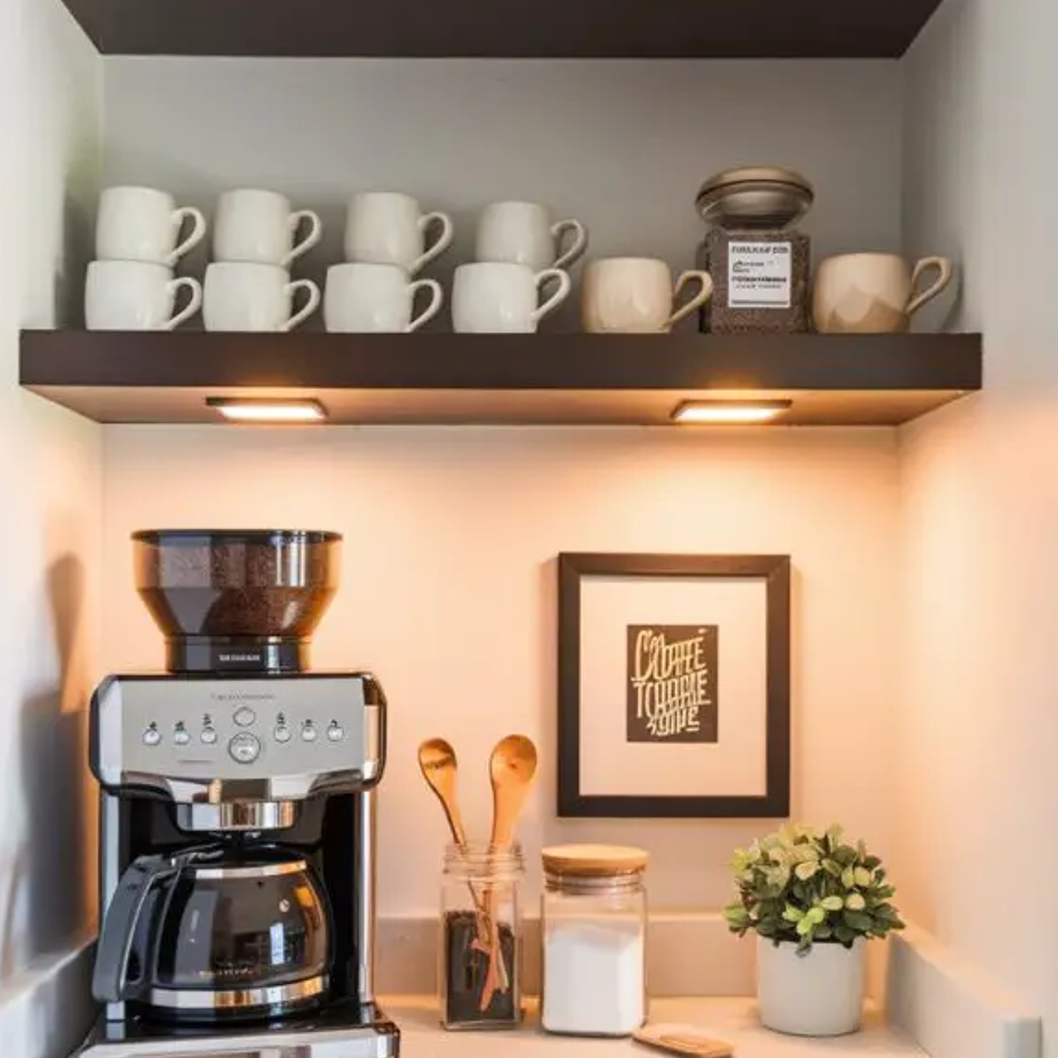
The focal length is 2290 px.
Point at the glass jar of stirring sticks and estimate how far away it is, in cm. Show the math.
Location: (481, 938)
Endpoints: (478, 1031), (481, 848)
Size in pixels = √((481 - 478)² + (1031 - 848)²) = 183 px
Physical size ≈ 16.0 cm
Distance from the camera = focal length · physical size / size in pixels = 2290 · 16.0 / 183 = 200.2 cm
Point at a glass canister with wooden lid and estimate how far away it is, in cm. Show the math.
Location: (594, 940)
Endpoints: (594, 846), (594, 1036)
Size in pixels = 1036 - 846 = 190 px
Physical size ≈ 16.5 cm
Distance from the camera = focal length · physical size / size in pixels = 2290 · 16.5 / 190 = 198.9 cm
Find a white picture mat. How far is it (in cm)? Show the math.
Location: (735, 687)
Endpoints: (672, 578), (676, 794)
Size in pixels = √((676 - 672)² + (794 - 578)²) = 216 px
Physical size ≈ 20.2 cm
Distance from the camera = focal length · physical size / size in pixels = 2290 · 20.2 / 216 = 214.2 cm
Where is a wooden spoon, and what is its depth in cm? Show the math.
Location: (504, 831)
Endpoints: (487, 1010), (515, 737)
Size in pixels = √((515 - 487)² + (1010 - 737)²) = 274 px
Physical size ≈ 24.2 cm
Distance from the camera = focal length · physical size / size in pixels = 2290 · 24.2 / 274 = 202.3 cm
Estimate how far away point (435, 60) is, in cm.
213.5
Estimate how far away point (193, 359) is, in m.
1.88
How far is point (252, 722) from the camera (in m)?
1.84
